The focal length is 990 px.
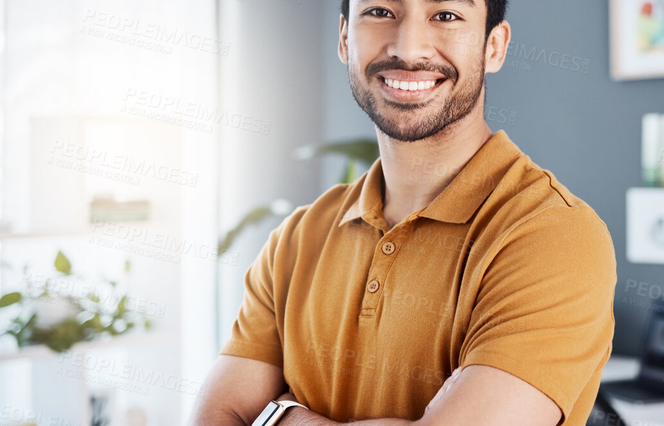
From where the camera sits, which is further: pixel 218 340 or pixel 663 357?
pixel 218 340

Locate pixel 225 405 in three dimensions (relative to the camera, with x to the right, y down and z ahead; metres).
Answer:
(-0.17, 0.31, 1.59)

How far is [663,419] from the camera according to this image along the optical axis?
287 centimetres

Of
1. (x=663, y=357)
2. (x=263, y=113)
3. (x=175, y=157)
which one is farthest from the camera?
(x=263, y=113)

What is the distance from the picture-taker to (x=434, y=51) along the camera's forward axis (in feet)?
4.77

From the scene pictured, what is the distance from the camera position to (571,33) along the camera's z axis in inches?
155

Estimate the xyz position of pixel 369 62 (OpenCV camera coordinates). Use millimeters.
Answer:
(58, -228, 1497)

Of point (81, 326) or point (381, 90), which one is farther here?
point (81, 326)

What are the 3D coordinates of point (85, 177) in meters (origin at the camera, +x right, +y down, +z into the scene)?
(-0.93, -0.13, 3.87)

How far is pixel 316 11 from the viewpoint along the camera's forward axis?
490 cm

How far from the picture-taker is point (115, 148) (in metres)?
4.10

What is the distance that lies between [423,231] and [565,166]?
8.65 ft

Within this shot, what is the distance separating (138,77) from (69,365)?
1.52 m

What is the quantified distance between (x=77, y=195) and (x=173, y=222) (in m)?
0.40

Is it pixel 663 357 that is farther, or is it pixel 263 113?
pixel 263 113

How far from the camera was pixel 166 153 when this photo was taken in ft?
12.9

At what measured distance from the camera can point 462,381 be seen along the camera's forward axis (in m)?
1.25

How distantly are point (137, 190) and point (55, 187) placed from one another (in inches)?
16.0

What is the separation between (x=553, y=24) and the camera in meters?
3.98

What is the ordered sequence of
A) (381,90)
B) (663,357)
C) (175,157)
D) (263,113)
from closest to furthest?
(381,90)
(663,357)
(175,157)
(263,113)

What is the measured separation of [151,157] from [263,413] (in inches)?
101

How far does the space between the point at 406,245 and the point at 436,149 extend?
159mm

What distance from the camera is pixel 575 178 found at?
3938 millimetres
